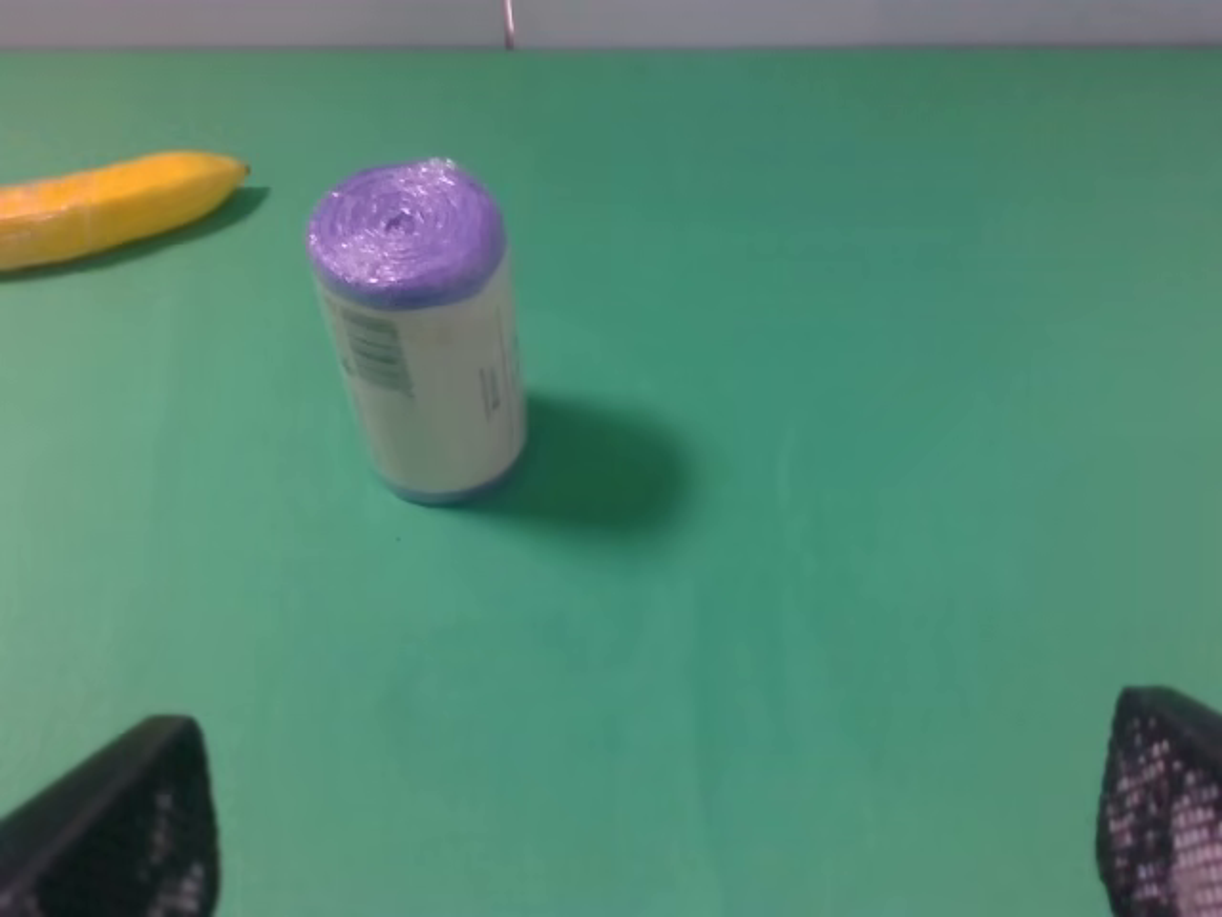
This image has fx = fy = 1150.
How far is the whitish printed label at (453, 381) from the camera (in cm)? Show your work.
True size ~ 5.9 cm
Opposite edges: (351, 399), (517, 370)
Size in pixels = sqrt((517 - 351)**2 + (399 - 370)**2) = 169 px
Distance from the camera = focal length * true size / size in pixels = 1150 * 5.9 / 169 = 40.1 cm
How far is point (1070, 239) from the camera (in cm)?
54.0
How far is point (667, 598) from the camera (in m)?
0.414
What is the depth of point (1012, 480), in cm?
44.7
